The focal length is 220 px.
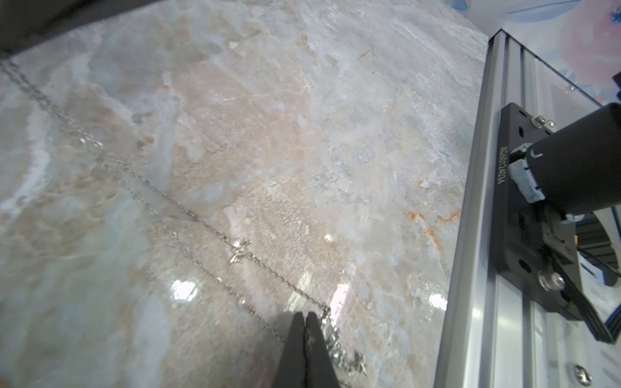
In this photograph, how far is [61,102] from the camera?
105 mm

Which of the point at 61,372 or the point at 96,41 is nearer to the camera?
the point at 61,372

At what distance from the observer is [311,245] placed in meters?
0.117

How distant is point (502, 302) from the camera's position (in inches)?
5.57

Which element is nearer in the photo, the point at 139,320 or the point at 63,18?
the point at 139,320

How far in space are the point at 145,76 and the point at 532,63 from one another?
19.16 inches

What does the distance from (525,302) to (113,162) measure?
0.258 metres

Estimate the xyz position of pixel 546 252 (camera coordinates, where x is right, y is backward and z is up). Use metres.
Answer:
(0.174, -0.157, -0.037)

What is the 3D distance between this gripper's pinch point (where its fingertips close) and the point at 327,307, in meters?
0.016

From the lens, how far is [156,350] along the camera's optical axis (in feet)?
0.270

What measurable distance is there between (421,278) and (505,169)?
5.31 inches

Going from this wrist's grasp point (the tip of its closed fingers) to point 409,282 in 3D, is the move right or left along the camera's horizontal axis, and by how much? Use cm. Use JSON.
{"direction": "right", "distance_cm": 6.0}

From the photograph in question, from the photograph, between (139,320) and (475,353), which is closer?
(139,320)

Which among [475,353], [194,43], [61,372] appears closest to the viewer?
[61,372]

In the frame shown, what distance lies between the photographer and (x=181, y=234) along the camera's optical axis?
10.0 cm

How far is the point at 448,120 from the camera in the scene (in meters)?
0.204

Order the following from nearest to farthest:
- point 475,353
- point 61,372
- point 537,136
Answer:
point 61,372, point 475,353, point 537,136

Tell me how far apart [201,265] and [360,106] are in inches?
5.94

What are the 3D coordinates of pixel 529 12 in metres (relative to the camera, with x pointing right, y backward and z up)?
(0.330, -0.320, 0.255)

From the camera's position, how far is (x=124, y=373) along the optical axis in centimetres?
7.7

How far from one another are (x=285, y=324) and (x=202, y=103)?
12.3cm

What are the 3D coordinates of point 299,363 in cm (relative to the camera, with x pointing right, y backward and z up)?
(-0.2, -6.6, -4.7)

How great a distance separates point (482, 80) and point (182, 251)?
1.165 feet

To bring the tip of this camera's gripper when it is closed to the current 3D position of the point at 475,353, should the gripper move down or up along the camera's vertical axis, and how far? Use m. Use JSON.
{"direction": "down", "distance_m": 0.032}

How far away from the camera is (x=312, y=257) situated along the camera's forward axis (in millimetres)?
114

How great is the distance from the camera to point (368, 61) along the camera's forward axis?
200 mm

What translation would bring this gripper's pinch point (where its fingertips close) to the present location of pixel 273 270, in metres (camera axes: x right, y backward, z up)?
(-0.016, -0.011, 0.017)
